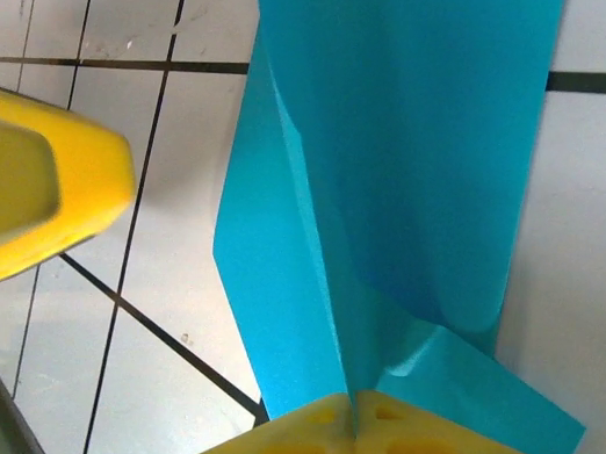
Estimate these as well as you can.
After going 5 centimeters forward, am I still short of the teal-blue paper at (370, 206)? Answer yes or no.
No
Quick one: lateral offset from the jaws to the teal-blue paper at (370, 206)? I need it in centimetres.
Right by 0.5 centimeters
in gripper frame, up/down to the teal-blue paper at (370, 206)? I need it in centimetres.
Up by 3.2 centimeters
